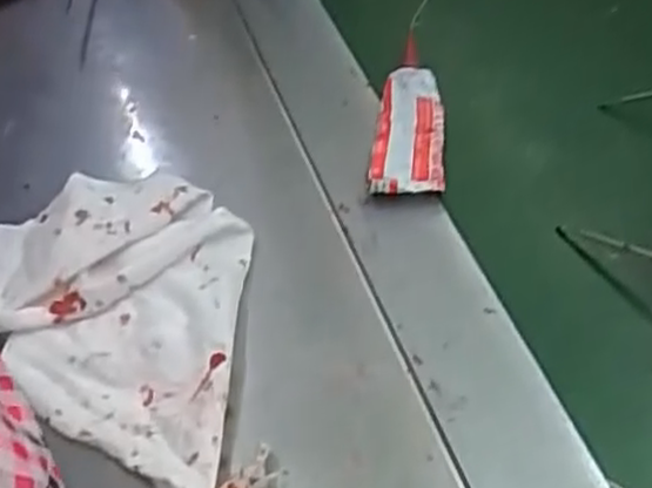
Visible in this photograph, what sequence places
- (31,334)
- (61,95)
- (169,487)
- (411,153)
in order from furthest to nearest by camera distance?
(61,95)
(411,153)
(31,334)
(169,487)

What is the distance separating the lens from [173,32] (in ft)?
1.785

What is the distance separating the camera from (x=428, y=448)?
0.340m

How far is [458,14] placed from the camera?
1.658ft

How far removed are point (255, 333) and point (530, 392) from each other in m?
0.122

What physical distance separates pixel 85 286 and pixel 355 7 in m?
0.254

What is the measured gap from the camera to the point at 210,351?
0.367m

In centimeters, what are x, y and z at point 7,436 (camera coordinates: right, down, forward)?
(-7.2, 4.4, 20.1)

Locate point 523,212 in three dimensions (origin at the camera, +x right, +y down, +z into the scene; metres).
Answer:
(0.096, -0.015, 0.423)

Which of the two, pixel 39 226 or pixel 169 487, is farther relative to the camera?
pixel 39 226

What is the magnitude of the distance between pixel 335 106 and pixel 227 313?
151 millimetres

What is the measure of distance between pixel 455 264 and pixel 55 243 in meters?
0.184

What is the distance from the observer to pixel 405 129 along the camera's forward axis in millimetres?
441

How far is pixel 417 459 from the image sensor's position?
338mm

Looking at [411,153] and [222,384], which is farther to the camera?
[411,153]

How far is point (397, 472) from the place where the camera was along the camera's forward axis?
1.098 feet

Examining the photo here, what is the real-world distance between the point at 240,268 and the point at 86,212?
3.05 inches

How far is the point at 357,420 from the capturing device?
0.352 meters

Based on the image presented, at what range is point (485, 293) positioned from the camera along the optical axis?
386 millimetres

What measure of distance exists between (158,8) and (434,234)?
262 millimetres

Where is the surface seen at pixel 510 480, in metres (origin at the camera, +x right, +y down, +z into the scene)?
(0.069, 0.089, 0.328)

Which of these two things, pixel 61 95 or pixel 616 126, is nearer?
pixel 616 126

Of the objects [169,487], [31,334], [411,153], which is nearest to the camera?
[169,487]
